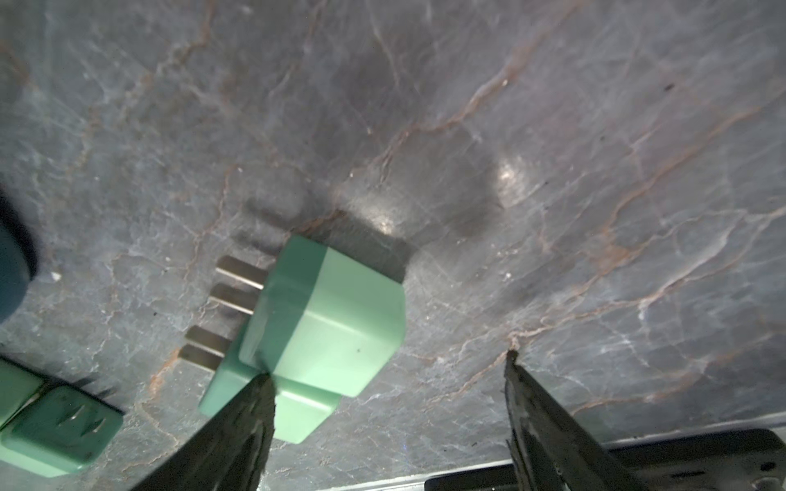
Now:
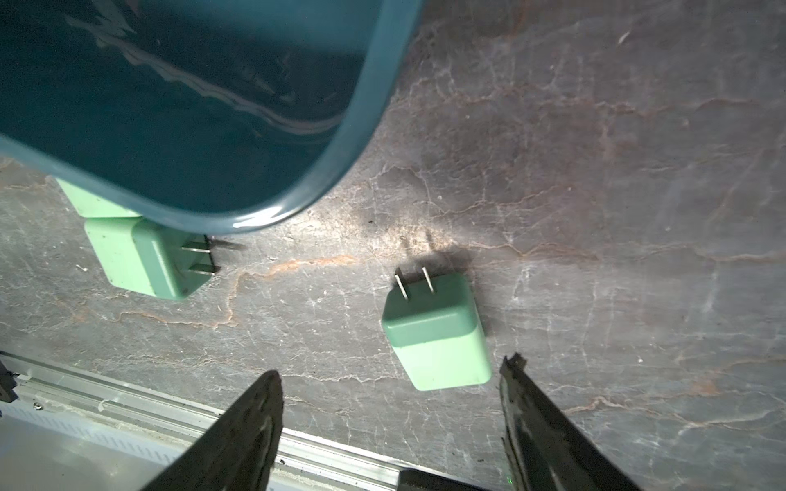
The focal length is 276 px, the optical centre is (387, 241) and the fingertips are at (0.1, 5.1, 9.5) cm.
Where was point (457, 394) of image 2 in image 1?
[386, 403]
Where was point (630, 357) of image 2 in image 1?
[495, 279]
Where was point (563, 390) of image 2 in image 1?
[470, 347]
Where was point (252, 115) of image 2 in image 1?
out of view
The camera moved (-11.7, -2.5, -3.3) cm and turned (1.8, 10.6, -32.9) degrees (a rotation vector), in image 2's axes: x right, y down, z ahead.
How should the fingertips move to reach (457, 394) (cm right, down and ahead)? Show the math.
In image 1: (386, 403)
Lens distortion: small
Corrected for the turn = (386, 403) rotated by (-1.8, -10.6, 32.9) degrees = (239, 379)
Shift in x = 239 - 457 = -218 px
Pixels from centre = 239 - 387 = -148 px
Depth = (focal length · move right - pixels from centre · move ahead) / shift = (276 · (-11.7) - (-148) · (-3.3)) / (-218) = (-3229.2 - 488.4) / (-218) = -3717.6 / (-218) = 17.1 cm
Right of the camera ≈ 4.3 cm
Down from the camera ≈ 8.9 cm
Offset = (right, down, depth) - fingertips = (4.3, 8.9, 17.1) - (0.1, 5.1, 9.5) = (4.2, 3.8, 7.6) cm
Would closing now pinch that exact spot? no
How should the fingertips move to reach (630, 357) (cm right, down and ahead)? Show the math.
In image 1: (495, 279)
Lens distortion: small
Corrected for the turn = (495, 279) rotated by (-1.8, -10.6, 32.9) degrees = (404, 322)
Shift in x = 404 - 630 = -226 px
Pixels from centre = 404 - 387 = 17 px
Depth = (focal length · move right - pixels from centre · move ahead) / shift = (276 · (-11.7) - 17 · (-3.3)) / (-226) = (-3229.2 - (-56.1)) / (-226) = -3173.1 / (-226) = 14.0 cm
Right of the camera ≈ 12.4 cm
Down from the camera ≈ 5.6 cm
Offset = (right, down, depth) - fingertips = (12.4, 5.6, 14.0) - (0.1, 5.1, 9.5) = (12.3, 0.5, 4.5) cm
Would closing now pinch that exact spot? no
